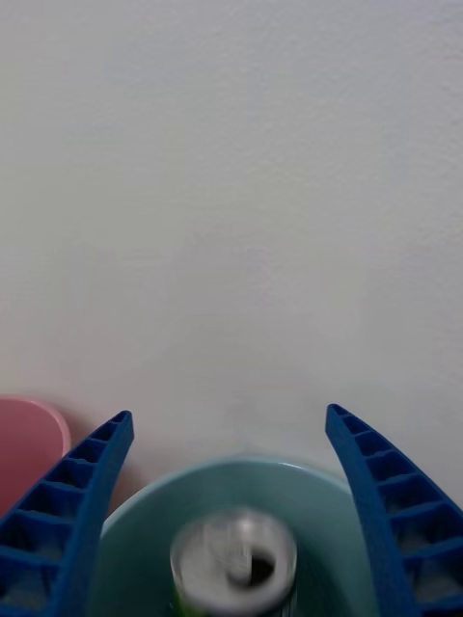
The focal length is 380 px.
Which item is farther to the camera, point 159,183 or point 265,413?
point 265,413

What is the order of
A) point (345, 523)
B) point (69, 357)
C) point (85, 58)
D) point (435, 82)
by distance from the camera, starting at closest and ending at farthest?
point (435, 82)
point (85, 58)
point (345, 523)
point (69, 357)

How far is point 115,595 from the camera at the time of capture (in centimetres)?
19.9

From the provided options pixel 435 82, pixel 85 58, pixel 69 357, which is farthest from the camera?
pixel 69 357

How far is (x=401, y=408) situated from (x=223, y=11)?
0.630 feet

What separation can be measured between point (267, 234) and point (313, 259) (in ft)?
0.079

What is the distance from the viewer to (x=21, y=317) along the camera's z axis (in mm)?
269

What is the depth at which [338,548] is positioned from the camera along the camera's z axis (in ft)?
0.695

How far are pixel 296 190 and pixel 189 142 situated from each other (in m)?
0.055

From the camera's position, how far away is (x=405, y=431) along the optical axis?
7.43 inches

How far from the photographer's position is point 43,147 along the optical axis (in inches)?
8.10

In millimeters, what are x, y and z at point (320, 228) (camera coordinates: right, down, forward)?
(41, -36, 167)

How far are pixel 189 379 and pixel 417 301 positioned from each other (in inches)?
5.22

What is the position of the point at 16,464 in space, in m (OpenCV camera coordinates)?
(-0.167, 0.121, 0.298)

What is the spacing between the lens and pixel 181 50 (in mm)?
160

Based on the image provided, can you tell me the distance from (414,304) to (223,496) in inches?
6.10

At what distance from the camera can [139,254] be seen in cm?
20.9

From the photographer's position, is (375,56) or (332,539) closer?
(375,56)

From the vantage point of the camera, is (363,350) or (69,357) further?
(69,357)

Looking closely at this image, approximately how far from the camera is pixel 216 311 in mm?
204

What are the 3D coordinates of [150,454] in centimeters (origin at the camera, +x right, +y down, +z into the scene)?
(-5.6, 10.4, 27.5)

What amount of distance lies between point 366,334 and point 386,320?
0.011 m

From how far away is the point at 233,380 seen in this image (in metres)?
0.217
